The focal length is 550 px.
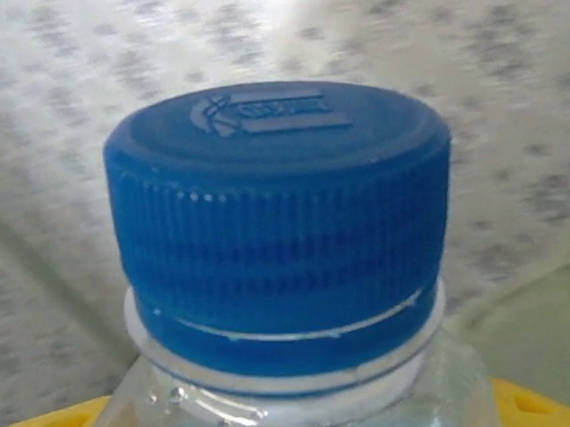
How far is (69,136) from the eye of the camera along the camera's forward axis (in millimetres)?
581

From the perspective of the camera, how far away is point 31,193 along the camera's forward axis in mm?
703

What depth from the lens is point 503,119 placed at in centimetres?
36.6

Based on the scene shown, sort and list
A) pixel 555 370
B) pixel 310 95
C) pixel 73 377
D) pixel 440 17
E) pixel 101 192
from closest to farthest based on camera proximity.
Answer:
pixel 310 95 < pixel 555 370 < pixel 440 17 < pixel 101 192 < pixel 73 377

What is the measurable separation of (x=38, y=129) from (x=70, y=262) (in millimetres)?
269

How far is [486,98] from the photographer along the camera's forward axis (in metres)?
0.361

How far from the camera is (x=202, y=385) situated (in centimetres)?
7.5

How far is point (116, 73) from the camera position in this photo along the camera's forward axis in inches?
19.06

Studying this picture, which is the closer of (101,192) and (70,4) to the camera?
(70,4)

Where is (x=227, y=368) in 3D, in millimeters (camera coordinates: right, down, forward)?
(-8, 21, 73)

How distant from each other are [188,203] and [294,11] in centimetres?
33.6

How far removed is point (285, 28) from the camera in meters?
0.384

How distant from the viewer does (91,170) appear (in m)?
0.607

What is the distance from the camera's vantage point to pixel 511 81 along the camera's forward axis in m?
0.346

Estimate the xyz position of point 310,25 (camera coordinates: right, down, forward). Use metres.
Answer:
(0.017, -0.129, 0.375)

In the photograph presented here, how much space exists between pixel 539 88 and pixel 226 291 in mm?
332

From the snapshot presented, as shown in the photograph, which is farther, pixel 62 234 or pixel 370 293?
pixel 62 234

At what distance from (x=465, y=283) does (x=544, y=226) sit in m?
0.101

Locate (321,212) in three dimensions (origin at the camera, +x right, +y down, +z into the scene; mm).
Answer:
(4, 0, 65)

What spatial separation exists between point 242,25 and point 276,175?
1.174 feet

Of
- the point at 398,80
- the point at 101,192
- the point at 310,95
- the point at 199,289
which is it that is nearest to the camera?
the point at 199,289

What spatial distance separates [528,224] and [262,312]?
0.397 metres

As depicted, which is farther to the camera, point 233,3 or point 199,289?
point 233,3
